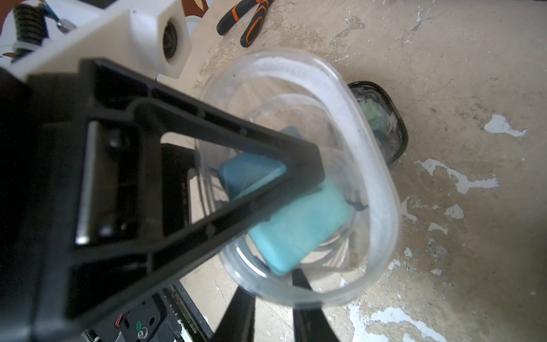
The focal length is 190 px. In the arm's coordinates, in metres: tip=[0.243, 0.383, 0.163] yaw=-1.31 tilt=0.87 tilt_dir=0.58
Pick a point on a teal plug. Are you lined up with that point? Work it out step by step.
Teal plug: pixel (299, 231)
Going straight down, the gripper lands at: (318, 260)
Offset right in the picture ≈ 0.020 m (as if seen from straight overhead; perspective puts the point's pixel left of the landing spot)
Offset up in the picture ≈ 0.020 m
Picture right, in the arm's axes = (cos(yaw), sin(yaw)) = (cos(-1.31), sin(-1.31)) = (0.258, -0.966)
Picture up, in the arm's axes = (-sin(yaw), cos(yaw)) = (0.966, 0.258)
Move = offset right × picture right + offset up × picture up = 0.020 × (0.258, -0.966) + 0.020 × (0.966, 0.258) = (0.024, -0.014) m
New position = tip + move = (0.243, 0.383) + (0.024, -0.014) = (0.267, 0.369) m
Length of the move = √(0.024² + (-0.014)²) = 0.028 m
Lined up (within 0.02 m)? 0.028 ≥ 0.02, so no
